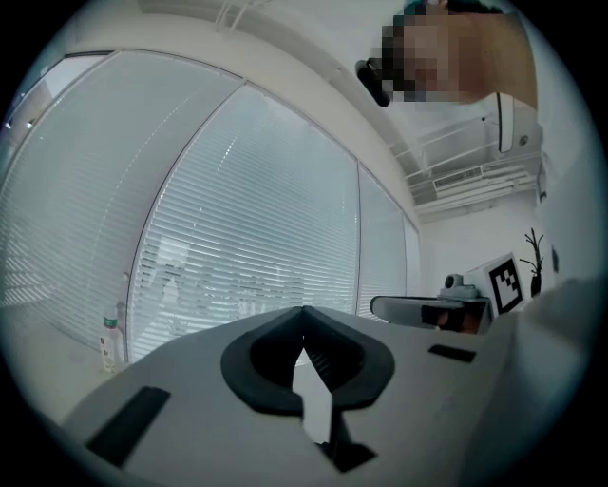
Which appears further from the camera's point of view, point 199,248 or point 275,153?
point 275,153

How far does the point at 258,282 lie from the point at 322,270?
0.349 metres

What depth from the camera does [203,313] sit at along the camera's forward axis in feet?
1.331

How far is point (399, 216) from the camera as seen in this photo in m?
1.776

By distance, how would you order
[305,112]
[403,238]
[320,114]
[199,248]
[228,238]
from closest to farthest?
[199,248]
[228,238]
[305,112]
[320,114]
[403,238]

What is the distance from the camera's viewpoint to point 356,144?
131.5 centimetres

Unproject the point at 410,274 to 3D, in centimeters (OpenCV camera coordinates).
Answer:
(158.4, 48.9, 181.6)

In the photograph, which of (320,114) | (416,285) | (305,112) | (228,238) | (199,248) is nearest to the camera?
(199,248)

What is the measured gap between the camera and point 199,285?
41.5 cm

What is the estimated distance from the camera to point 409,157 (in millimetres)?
2206

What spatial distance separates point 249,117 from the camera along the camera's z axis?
61.2 cm

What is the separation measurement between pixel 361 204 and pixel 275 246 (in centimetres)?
84.5

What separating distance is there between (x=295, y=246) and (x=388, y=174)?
1.941 m

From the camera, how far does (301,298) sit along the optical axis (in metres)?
0.653

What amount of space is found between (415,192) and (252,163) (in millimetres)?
3636

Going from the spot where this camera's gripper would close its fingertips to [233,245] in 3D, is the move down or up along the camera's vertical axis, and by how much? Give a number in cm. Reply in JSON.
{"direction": "up", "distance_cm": 3.7}

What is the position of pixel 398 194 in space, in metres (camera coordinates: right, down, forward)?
(1.450, -0.724, 1.915)

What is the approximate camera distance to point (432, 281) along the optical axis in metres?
2.305

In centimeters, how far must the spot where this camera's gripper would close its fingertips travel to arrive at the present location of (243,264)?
48.0

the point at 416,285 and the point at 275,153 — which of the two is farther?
the point at 416,285

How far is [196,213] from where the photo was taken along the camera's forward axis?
1.447ft

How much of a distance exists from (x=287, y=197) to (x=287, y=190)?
1.49 inches

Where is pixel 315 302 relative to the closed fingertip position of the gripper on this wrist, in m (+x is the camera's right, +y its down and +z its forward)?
(0.052, 0.261, 0.587)

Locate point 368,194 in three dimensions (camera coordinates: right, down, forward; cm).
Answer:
(59.4, -43.8, 123.3)

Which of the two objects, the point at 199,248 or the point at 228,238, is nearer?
the point at 199,248

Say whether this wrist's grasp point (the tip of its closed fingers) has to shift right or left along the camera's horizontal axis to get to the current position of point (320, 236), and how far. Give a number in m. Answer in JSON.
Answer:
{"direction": "right", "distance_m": 0.083}

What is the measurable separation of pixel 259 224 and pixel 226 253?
0.600 ft
